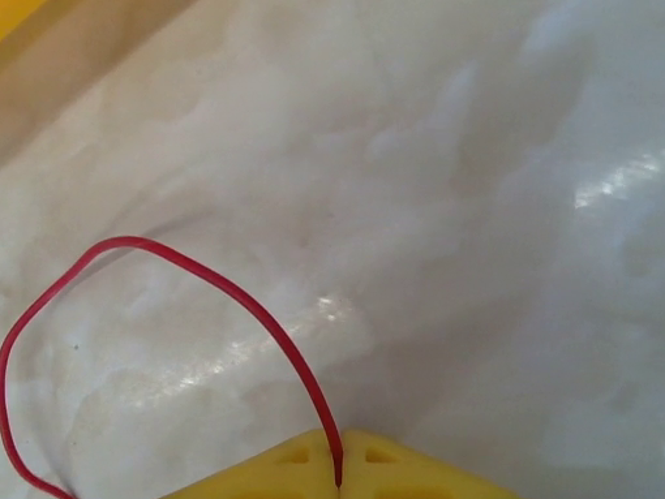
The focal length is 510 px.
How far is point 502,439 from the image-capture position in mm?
86

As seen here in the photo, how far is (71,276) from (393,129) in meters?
0.074

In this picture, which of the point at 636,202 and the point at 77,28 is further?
the point at 77,28

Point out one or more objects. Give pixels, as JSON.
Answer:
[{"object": "thinner red cable", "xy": [129, 242]}]

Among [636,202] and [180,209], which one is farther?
[180,209]

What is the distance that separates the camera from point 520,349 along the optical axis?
85 millimetres

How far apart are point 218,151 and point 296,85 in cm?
1.9

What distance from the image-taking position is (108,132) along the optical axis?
4.09 inches

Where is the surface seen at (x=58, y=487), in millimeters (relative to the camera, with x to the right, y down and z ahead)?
(-62, 54, 112)

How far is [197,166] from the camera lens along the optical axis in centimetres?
9.9

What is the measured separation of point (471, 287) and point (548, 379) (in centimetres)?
2.0

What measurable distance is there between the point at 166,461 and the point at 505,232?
3.19 inches

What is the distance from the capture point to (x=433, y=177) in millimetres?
87

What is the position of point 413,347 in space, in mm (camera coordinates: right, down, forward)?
(14, 17, 90)

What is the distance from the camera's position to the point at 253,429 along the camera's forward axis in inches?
3.89

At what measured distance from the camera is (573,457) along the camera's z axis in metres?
0.084

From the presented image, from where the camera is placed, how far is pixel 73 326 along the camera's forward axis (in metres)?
0.109

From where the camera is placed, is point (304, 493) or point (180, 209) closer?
point (304, 493)
